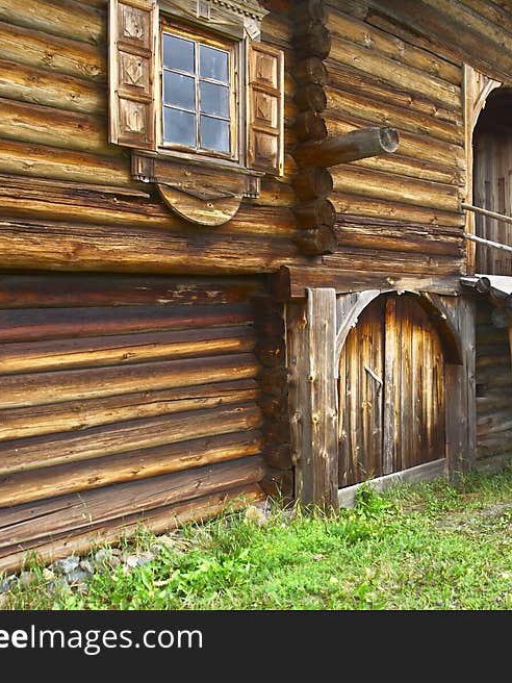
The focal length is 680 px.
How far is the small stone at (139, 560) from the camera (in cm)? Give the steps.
Opposite edges: (124, 562), (154, 556)
Real span ≈ 23.2 cm
Span in the image = √((154 − 124)² + (562 − 556)²) = 31 px
Distance from the camera = focal length × real span ÷ span in the image = 680 × 23.2 ÷ 31 = 508.9 cm
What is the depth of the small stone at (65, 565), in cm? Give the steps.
Opposite edges: (52, 567), (79, 559)
Real span ≈ 21.2 cm
Span in the image = √((79 − 52)² + (567 − 559)²) = 28 px
Distance from the camera = focal length × real span ÷ span in the image = 680 × 21.2 ÷ 28 = 514.9 cm
